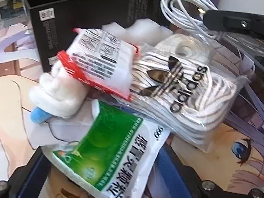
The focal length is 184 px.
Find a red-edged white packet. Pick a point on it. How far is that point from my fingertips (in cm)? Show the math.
Where the fingertips would meet: at (105, 147), depth ≈ 13.1 cm
Red-edged white packet: at (103, 60), depth ≈ 12.6 cm
Ahead = object depth − fingertip depth = 12.6 − 13.1 = -0.5 cm
Right of the fingertips ≈ -0.1 cm
Down from the fingertips ≈ -6.2 cm
Straight-line distance = √(ahead² + right² + down²) = √((-0.5)² + (-0.1)² + (-6.2)²) = 6.2 cm
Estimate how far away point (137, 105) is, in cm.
13.2
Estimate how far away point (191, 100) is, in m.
0.110
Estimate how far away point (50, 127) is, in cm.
14.2
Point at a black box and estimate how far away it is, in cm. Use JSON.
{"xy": [88, 12], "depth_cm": 16.3}
